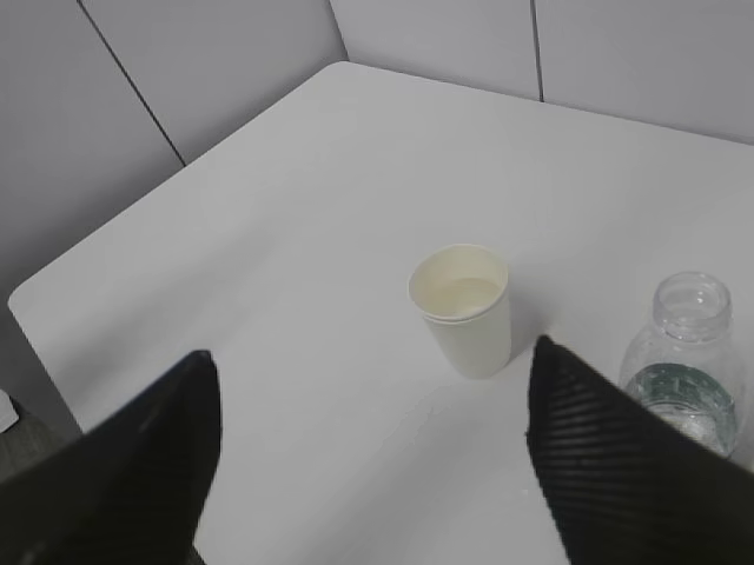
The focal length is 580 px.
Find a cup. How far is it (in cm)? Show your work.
Pixel: (460, 285)
Edge pixels: (439, 249), (506, 362)
Size in the image = √((506 - 439)² + (362 - 249)²) = 131 px
True size ≈ 10.4 cm
Distance = focal length · true size / size in the image = 580 · 10.4 / 131 = 46.0 cm
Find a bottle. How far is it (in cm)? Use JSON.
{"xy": [681, 370], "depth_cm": 27.8}
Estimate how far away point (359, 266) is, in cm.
60.6
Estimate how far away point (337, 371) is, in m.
0.516
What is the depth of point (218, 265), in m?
0.685
